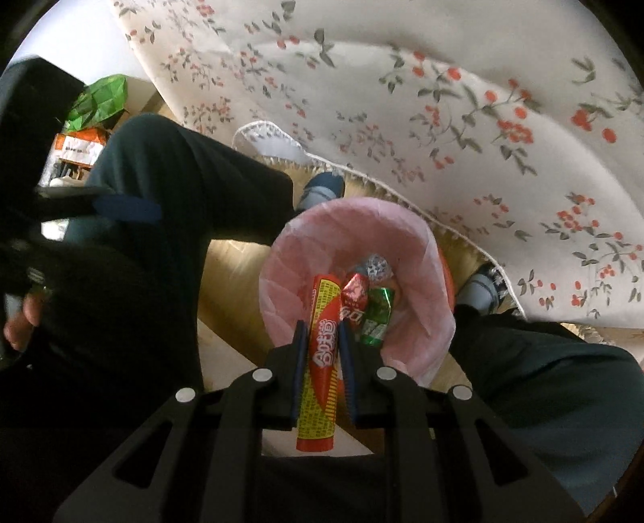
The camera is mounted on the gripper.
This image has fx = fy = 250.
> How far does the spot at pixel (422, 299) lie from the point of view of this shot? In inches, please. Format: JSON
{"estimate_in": 15.5}
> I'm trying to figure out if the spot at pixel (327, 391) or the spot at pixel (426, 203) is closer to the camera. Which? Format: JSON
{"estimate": "spot at pixel (327, 391)"}
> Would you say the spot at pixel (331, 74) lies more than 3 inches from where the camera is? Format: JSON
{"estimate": true}
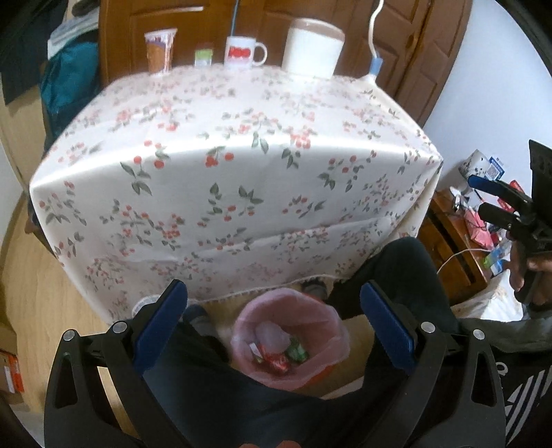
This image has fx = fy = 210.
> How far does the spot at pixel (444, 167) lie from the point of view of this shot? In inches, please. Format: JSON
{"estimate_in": 37.9}
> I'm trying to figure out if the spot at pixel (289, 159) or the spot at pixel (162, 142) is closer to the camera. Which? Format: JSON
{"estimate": "spot at pixel (162, 142)"}
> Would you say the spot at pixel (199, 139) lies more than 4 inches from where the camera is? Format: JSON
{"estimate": true}
